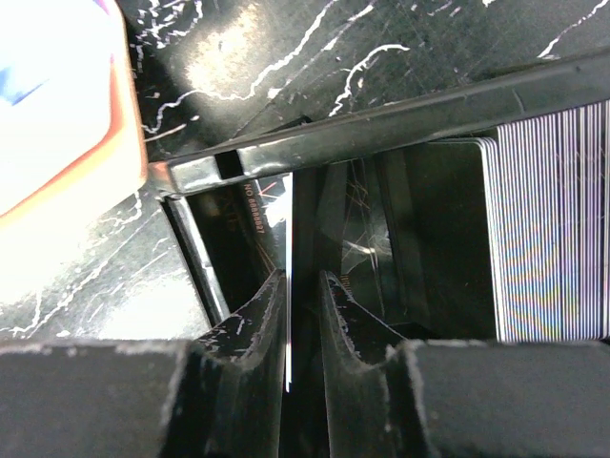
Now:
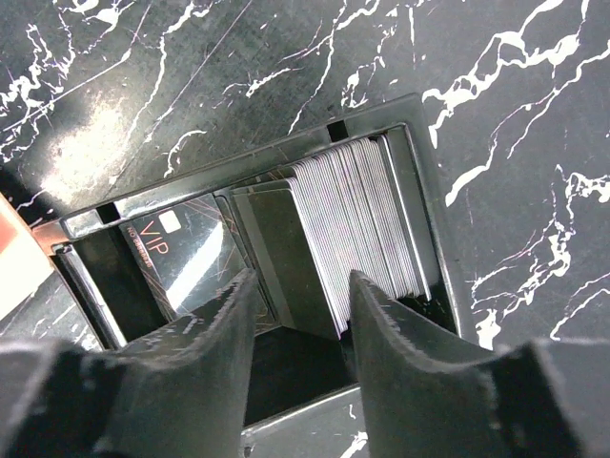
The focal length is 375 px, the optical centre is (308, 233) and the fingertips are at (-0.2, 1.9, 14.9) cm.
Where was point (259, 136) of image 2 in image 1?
[481, 69]
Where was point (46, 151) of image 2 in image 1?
[205, 41]
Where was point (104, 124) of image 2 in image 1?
[279, 16]
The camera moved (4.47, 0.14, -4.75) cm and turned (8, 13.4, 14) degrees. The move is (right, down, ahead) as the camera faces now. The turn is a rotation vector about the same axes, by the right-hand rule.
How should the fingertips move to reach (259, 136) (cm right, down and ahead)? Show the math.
In image 1: (481, 69)
Lens distortion: small
Without the rotation = (481, 69) rotated by (-8, -13.4, -14) degrees = (345, 113)
Disparity in x = 345 - 259 = 86 px
Pixels from centre = 345 - 308 = 37 px
Depth = (focal length × move right - pixels from centre × move ahead) / disparity = (375 × 4.47 - 37 × (-4.75)) / 86 = (1676.25 - (-175.75)) / 86 = 1852 / 86 = 21.5 cm
Right of the camera = (x - centre x) × depth / focal length = (259 - 308) × 21.5 / 375 = -2.8 cm
Down from the camera = (y - centre y) × depth / focal length = (136 - 233) × 21.5 / 375 = -5.6 cm
Offset = (right, down, depth) - fingertips = (-2.8, -5.6, 21.5) - (-0.2, 1.9, 14.9) = (-2.6, -7.5, 6.6) cm
Would closing now pinch that exact spot? no
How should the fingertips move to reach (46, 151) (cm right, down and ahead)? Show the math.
In image 1: (205, 41)
Lens distortion: small, but the shift is too small to rely on once the turn is undone
Estimated depth ≈ 19.8 cm
Right of the camera ≈ -14.1 cm
Down from the camera ≈ -4.4 cm
Offset = (right, down, depth) - fingertips = (-14.1, -4.4, 19.8) - (-0.2, 1.9, 14.9) = (-13.9, -6.3, 4.9) cm
Would closing now pinch that exact spot? no
